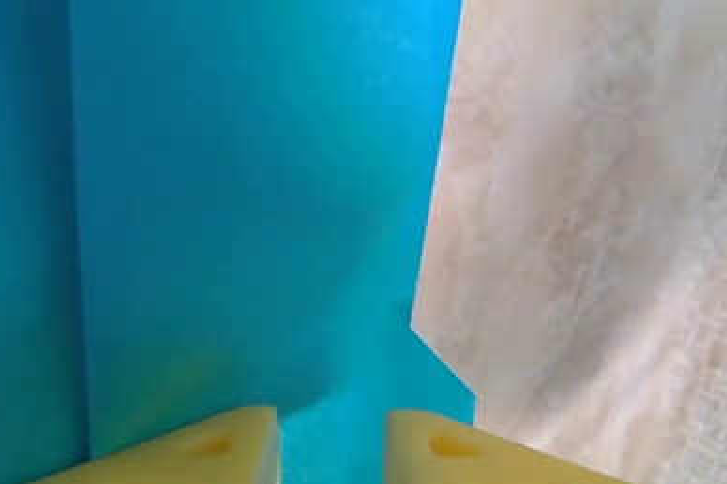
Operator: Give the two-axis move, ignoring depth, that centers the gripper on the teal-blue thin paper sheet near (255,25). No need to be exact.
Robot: left 0.01 m, up 0.05 m
